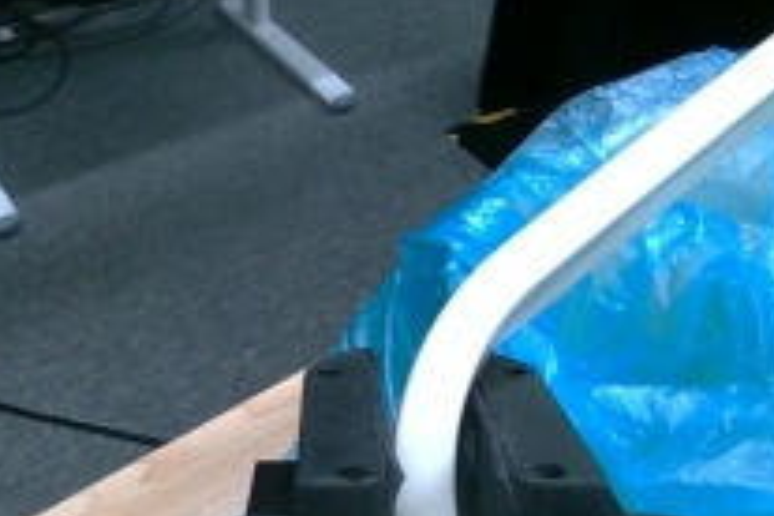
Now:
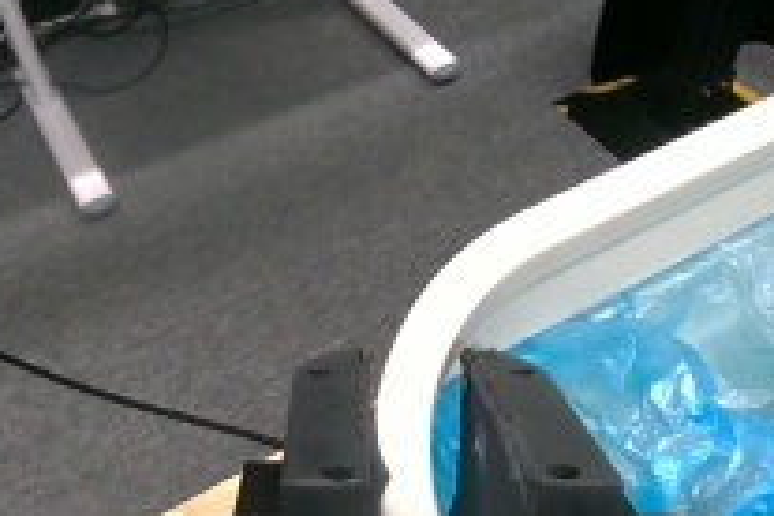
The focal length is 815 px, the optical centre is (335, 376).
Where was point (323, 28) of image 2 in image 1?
[223, 58]
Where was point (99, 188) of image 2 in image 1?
[1, 208]
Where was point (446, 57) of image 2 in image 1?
[343, 88]
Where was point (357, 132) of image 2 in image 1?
[260, 156]
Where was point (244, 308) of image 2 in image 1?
[156, 323]
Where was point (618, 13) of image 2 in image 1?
[501, 49]
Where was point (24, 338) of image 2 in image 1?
out of view
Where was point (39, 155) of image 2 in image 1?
out of view
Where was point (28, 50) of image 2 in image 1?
out of view
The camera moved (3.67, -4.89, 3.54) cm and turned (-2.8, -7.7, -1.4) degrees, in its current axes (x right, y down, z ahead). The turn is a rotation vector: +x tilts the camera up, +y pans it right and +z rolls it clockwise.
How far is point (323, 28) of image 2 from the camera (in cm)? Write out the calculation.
Same point in image 1: (223, 58)
Lens distortion: small
With the camera's turn undone = (223, 58) rotated by (2.8, 7.7, 1.4) degrees = (340, 13)
Parallax in x = 340 - 323 = 17 px
Pixels from centre = 340 - 335 = 5 px
Depth = (focal length · move right - pixels from centre · move ahead) / parallax = (815 · 3.67 - 5 · 3.54) / 17 = (2991.05 - 17.7) / 17 = 2973.35 / 17 = 174.9 cm
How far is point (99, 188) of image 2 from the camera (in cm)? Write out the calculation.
Same point in image 1: (1, 208)
Lens distortion: small
With the camera's turn undone = (1, 208) rotated by (2.8, 7.7, 1.4) degrees = (124, 168)
Parallax in x = 124 - 99 = 25 px
Pixels from centre = 124 - 335 = -211 px
Depth = (focal length · move right - pixels from centre · move ahead) / parallax = (815 · 3.67 - (-211) · 3.54) / 25 = (2991.05 - (-746.94)) / 25 = 3737.99 / 25 = 149.5 cm
